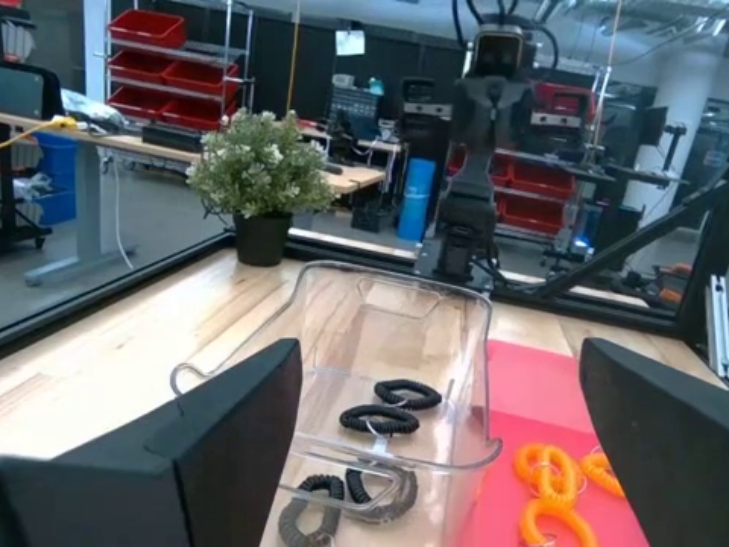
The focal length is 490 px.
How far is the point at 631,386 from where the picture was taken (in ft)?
0.27

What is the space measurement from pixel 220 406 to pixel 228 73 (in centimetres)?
448.6

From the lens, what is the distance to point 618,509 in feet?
1.18

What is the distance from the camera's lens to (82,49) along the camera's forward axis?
430.7 centimetres

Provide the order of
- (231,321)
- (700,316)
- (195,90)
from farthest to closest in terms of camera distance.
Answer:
(195,90), (700,316), (231,321)

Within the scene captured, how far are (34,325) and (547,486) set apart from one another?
46.8 cm

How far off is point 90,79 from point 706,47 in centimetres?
522.4

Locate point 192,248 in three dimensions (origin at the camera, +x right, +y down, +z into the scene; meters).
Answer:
(-0.252, -0.037, 0.743)

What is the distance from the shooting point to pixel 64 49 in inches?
166.13

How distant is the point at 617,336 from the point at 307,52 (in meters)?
4.17

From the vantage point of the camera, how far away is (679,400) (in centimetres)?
7.1

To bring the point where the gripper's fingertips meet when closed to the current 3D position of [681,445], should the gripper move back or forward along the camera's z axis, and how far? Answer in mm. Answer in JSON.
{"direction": "back", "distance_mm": 37}

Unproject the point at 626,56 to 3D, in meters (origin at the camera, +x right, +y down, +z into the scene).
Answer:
(2.237, -1.849, 4.030)

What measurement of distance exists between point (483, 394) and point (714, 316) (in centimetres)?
58.4

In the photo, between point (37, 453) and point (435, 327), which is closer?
point (37, 453)

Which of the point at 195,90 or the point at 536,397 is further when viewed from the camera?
the point at 195,90

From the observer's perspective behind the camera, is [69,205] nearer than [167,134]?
No

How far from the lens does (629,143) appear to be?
12.063 feet

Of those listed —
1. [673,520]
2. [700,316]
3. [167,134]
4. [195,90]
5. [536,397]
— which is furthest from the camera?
[195,90]

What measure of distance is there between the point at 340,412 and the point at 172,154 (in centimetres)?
207.8

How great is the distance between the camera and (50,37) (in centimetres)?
413.5

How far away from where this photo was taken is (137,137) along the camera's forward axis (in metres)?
2.43

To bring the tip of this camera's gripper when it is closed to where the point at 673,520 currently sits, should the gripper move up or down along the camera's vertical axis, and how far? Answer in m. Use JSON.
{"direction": "down", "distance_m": 0.019}

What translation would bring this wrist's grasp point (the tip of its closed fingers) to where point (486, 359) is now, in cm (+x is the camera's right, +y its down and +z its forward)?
(7.4, 4.4, 25.5)

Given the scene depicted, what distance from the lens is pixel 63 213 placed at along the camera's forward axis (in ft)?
11.27

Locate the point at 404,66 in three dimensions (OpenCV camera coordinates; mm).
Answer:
(353, -1784, 4227)

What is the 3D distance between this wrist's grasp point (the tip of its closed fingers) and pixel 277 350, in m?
0.04
